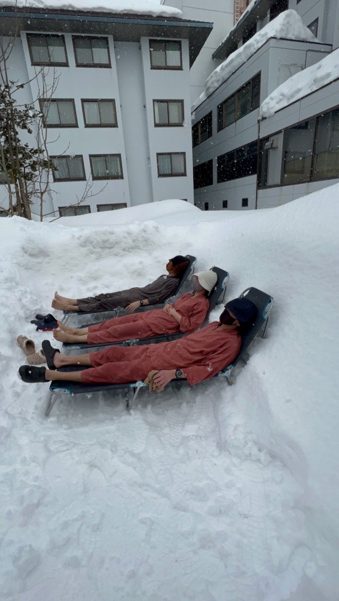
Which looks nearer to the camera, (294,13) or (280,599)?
(280,599)

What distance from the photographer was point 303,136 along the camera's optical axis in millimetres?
10281

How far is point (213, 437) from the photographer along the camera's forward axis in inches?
95.8

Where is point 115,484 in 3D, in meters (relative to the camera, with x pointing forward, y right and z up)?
(2.00, -0.39, -1.35)

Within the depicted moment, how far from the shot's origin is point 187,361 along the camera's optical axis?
2.71m

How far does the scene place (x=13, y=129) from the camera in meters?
6.78

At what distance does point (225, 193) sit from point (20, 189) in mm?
12305

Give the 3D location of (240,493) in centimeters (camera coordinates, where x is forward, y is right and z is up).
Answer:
(193, 50, -136)

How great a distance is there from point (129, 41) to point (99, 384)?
1566cm

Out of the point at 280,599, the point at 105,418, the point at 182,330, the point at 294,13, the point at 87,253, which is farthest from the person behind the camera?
the point at 294,13

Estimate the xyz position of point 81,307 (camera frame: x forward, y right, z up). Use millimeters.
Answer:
(4129, -1329, -108)

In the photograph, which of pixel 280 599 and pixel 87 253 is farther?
pixel 87 253

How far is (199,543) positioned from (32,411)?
177 cm

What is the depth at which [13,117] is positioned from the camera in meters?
6.77

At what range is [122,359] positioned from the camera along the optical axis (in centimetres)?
282

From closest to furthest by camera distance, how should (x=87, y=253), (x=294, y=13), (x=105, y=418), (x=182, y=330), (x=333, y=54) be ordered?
(x=105, y=418) → (x=182, y=330) → (x=87, y=253) → (x=333, y=54) → (x=294, y=13)

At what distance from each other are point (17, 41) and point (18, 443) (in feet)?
51.2

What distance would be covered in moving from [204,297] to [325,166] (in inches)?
358

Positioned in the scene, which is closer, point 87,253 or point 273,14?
point 87,253

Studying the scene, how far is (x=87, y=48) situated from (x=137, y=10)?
2.63 m

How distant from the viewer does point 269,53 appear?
430 inches

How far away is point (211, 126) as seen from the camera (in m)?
17.1

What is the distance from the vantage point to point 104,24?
439 inches
